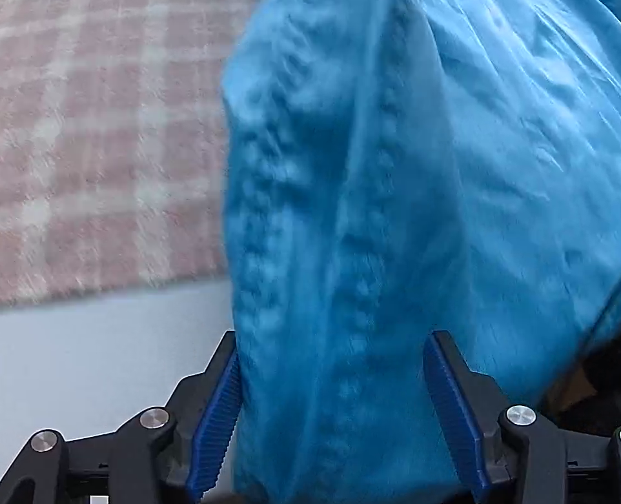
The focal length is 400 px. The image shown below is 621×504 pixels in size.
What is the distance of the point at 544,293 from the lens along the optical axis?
0.585 ft

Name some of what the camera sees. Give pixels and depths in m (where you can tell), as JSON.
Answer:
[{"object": "pink checked cloth", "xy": [41, 69], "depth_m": 0.144}, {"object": "bright blue pinstriped shirt", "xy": [447, 158]}]

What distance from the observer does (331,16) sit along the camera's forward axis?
110 millimetres

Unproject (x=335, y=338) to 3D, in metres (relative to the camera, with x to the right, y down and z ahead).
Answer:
(0.007, 0.024, 0.109)

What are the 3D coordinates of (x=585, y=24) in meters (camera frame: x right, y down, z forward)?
(0.324, -0.270, 0.333)

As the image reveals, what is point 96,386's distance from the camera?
0.115 m

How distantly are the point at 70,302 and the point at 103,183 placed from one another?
0.047 m

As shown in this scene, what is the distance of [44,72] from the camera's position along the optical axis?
144 mm

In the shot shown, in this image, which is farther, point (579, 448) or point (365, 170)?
point (365, 170)

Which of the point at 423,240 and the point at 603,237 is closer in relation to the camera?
the point at 423,240

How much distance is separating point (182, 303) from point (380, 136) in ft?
0.285

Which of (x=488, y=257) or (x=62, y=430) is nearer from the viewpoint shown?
(x=62, y=430)

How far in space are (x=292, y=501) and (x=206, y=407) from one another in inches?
2.32

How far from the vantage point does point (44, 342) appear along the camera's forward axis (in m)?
0.113

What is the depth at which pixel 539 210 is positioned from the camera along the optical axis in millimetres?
194

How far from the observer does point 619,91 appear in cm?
29.6

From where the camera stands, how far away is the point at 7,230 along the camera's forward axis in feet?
0.391

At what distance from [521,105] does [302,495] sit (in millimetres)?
250
